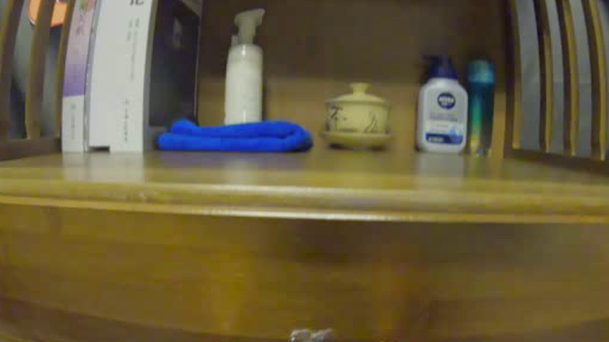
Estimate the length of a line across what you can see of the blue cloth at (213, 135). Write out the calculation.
Real span ~ 13.6 cm
Opposite edges: (159, 135), (309, 137)
Apparent span = sqrt((309 - 159)**2 + (137 - 135)**2) = 150 px
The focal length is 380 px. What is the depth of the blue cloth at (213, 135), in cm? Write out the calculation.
Distance from the camera = focal length * real span / apparent span = 380 * 13.6 / 150 = 34.5 cm
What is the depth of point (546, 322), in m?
0.142
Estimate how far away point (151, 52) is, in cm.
30.3
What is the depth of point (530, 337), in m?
0.143
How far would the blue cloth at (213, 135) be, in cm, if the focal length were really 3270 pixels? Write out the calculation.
Distance from the camera = focal length * real span / apparent span = 3270 * 13.6 / 150 = 296.5 cm
